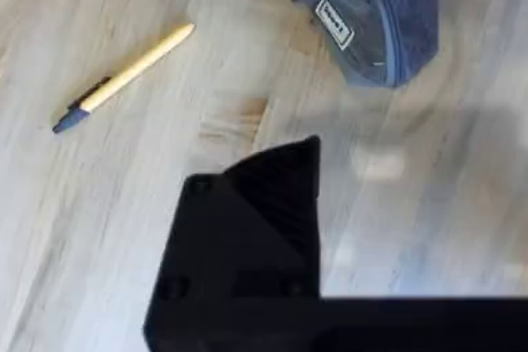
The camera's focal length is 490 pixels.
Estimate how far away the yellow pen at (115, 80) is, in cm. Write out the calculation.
Real span ≈ 14.5 cm
Edge pixels: (52, 130), (188, 24)
Span in pixels = √((188 - 52)² + (130 - 24)²) = 172 px
Distance from the camera = focal length · real span / span in pixels = 490 · 14.5 / 172 = 41.3 cm
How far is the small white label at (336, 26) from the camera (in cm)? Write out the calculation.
Real span ≈ 3.7 cm
Edge pixels: (318, 3), (349, 43)
Span in pixels = √((349 - 318)² + (43 - 3)²) = 51 px
Distance from the camera = focal length · real span / span in pixels = 490 · 3.7 / 51 = 35.5 cm
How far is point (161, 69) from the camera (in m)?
0.407
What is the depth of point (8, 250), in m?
0.416
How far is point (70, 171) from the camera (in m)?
0.412
